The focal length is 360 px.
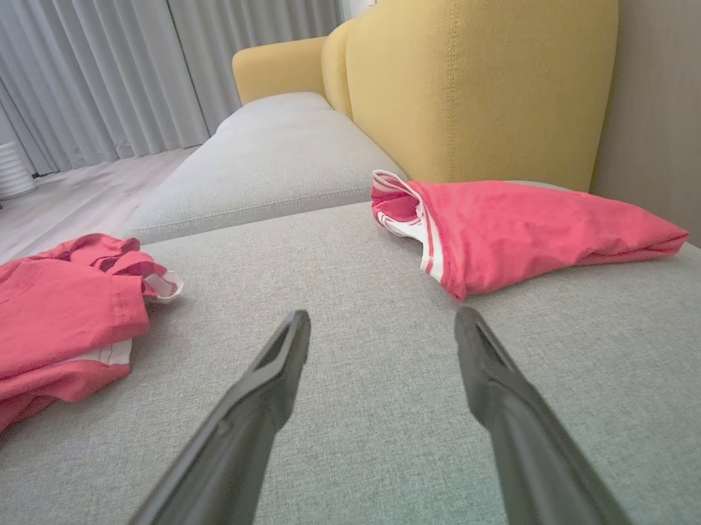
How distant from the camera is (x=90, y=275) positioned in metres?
0.259

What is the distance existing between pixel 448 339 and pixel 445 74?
1.594 feet

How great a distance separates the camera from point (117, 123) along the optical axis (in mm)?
3525

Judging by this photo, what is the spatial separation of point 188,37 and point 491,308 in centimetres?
394.0

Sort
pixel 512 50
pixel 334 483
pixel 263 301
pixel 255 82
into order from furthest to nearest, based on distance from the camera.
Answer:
pixel 255 82, pixel 512 50, pixel 263 301, pixel 334 483

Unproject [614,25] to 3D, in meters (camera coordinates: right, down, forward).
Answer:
(0.403, -0.366, 0.533)

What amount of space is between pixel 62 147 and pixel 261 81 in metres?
2.211

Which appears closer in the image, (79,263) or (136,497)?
(136,497)

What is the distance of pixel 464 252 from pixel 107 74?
4.090m

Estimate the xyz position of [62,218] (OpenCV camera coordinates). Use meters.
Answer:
(-1.629, -0.247, 2.133)

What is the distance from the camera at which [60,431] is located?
0.676 ft

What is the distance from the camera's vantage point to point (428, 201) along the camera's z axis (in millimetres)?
329

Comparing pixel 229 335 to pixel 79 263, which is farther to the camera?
pixel 79 263

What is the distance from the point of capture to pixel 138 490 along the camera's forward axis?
172 millimetres

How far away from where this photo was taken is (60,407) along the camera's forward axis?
221 mm

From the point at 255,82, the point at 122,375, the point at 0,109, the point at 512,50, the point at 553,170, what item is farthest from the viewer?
the point at 0,109

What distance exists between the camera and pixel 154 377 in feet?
0.758

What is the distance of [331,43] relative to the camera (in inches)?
71.65

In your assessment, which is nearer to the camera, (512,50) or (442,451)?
(442,451)

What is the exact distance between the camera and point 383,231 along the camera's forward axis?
0.370 meters

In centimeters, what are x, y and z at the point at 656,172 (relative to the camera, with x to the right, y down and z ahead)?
(48.6, -14.6, 54.0)

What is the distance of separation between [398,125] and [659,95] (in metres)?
0.473

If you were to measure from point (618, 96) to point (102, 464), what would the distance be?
800 millimetres
